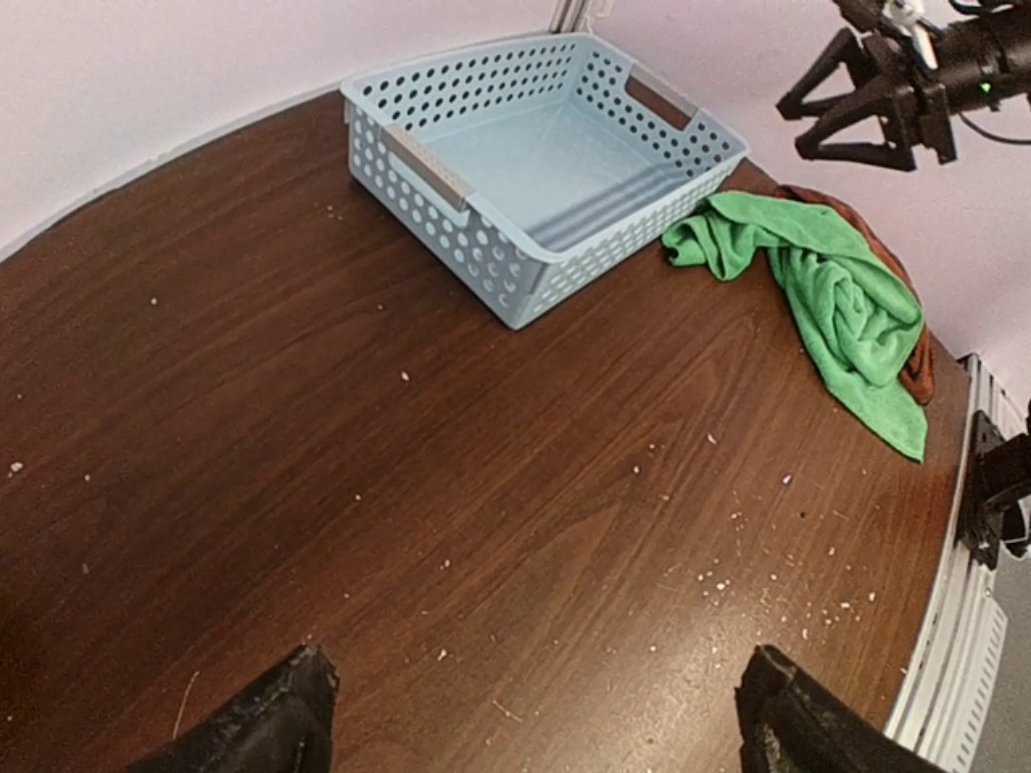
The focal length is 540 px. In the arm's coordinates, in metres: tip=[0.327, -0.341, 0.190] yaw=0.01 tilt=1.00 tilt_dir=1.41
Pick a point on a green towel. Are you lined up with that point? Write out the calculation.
Green towel: pixel (857, 314)
Spot straight below the gripper: (438, 691)
Offset right in the image ≈ 0.325 m
Offset up in the image ≈ 0.281 m
Image right, in the arm's axes = (cos(yaw), sin(yaw)) = (cos(0.01), sin(0.01)) = (1.000, 0.010)
Image up, in the arm's axes = (-sin(yaw), cos(yaw)) = (-0.010, 1.000)
Move = offset right · image right + offset up · image up = 0.325 · (1.000, 0.010) + 0.281 · (-0.010, 1.000) = (0.322, 0.284) m
Target = tip + move = (0.327, -0.341) + (0.322, 0.284) = (0.649, -0.057) m
Length of the move = √(0.322² + 0.284²) = 0.429 m
Lined up (within 0.02 m)? 0.429 ≥ 0.02, so no
